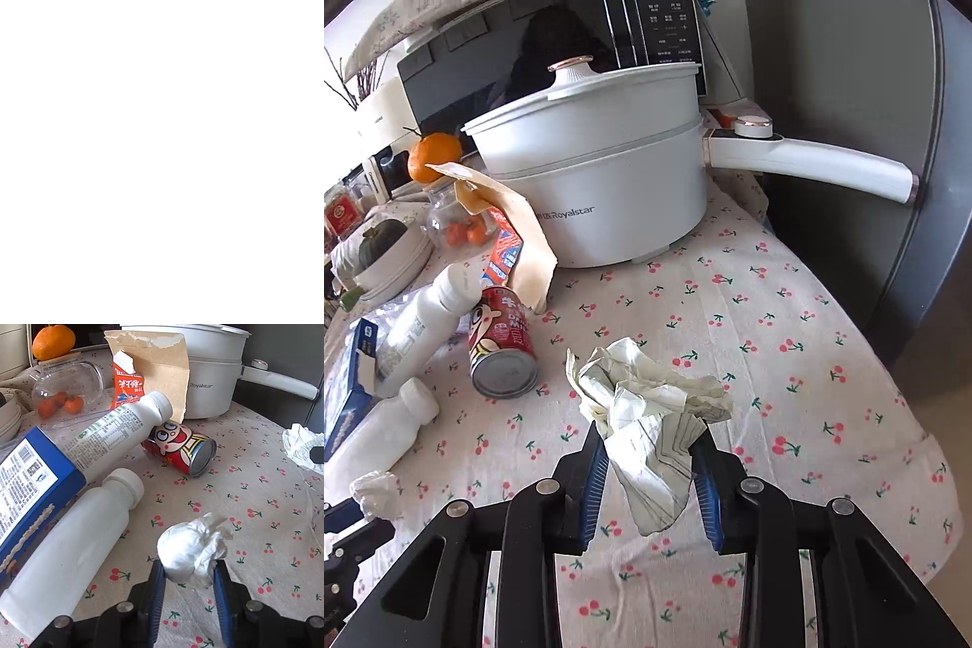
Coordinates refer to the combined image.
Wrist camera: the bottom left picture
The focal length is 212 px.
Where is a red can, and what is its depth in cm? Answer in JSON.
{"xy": [183, 448], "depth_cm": 21.9}
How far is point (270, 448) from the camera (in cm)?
32.2
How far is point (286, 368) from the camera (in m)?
0.429
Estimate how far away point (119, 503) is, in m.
0.170
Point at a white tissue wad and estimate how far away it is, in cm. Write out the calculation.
Pixel: (193, 548)
Opposite edges: (186, 522), (209, 586)
Size in pixels = √((209 − 186)² + (586 − 522)²) = 68 px
True size ≈ 3.6 cm
Distance from the camera = focal length × true size ÷ size in pixels = 212 × 3.6 ÷ 68 = 11.2 cm
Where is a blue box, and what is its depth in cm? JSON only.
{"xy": [12, 507], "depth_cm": 11.9}
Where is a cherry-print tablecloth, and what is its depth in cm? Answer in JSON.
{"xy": [283, 521], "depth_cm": 22.1}
